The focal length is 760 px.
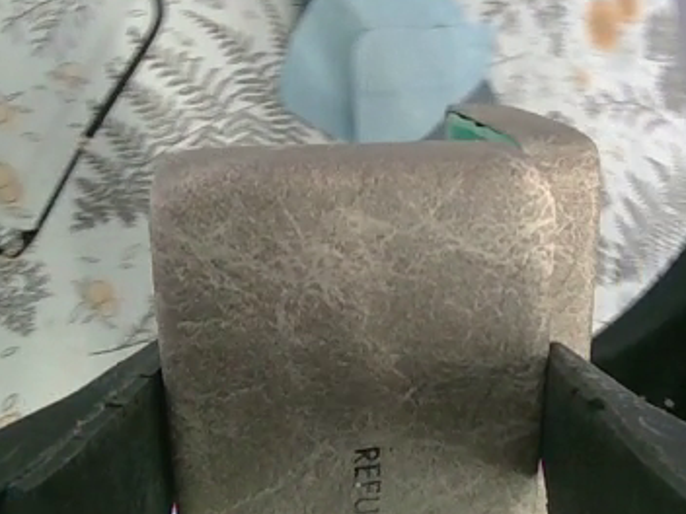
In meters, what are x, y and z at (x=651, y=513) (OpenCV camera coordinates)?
(0.035, 0.029, 0.084)

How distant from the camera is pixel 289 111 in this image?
1.239 feet

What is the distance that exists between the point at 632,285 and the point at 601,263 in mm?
34

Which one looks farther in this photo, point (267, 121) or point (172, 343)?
point (267, 121)

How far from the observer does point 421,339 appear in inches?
4.75

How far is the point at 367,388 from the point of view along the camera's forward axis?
0.12 meters

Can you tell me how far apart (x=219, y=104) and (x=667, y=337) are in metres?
0.22

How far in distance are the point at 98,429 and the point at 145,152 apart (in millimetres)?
248

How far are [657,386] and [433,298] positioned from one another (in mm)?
149

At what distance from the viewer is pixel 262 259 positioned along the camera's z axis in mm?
112

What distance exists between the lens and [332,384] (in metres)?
0.12

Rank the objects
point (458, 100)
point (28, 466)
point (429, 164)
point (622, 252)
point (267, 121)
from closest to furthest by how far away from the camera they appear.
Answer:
1. point (28, 466)
2. point (429, 164)
3. point (267, 121)
4. point (458, 100)
5. point (622, 252)

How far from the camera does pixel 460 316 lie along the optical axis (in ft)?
0.40

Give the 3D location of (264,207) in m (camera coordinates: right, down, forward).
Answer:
(-0.011, -0.007, 0.110)

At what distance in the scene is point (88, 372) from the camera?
1.033 feet

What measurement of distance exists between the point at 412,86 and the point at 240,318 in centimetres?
28.5

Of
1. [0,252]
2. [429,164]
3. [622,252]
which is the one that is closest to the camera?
[429,164]

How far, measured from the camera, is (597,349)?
23.5cm

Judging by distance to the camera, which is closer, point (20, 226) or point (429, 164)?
point (429, 164)

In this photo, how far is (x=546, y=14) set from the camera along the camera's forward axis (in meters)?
0.51

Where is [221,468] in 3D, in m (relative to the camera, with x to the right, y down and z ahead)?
(-0.019, 0.034, 0.121)
